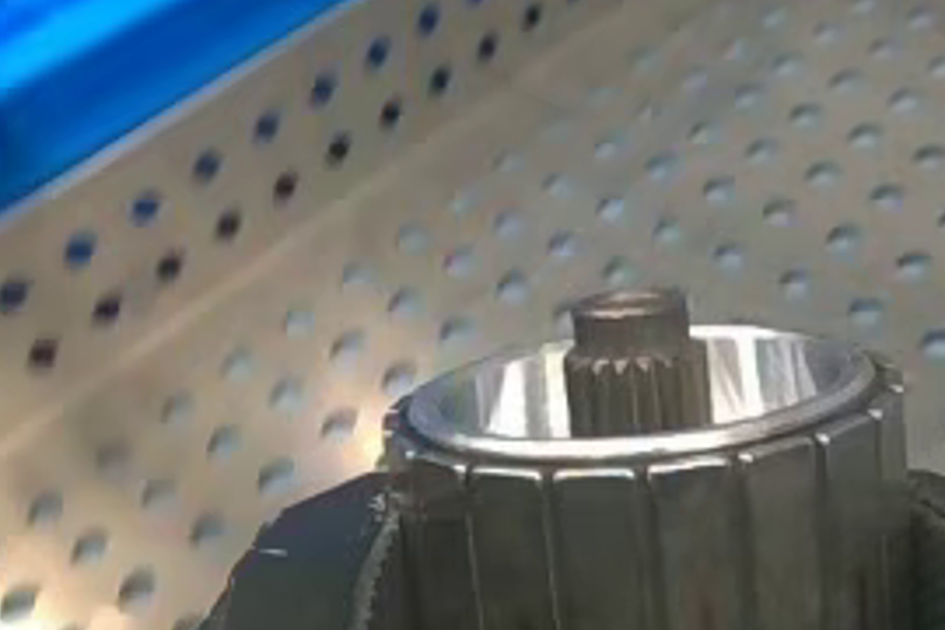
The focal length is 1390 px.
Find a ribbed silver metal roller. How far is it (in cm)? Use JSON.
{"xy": [656, 593], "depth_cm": 8.3}
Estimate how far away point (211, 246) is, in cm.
30.1
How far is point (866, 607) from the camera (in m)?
0.087
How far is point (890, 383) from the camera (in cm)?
9.2
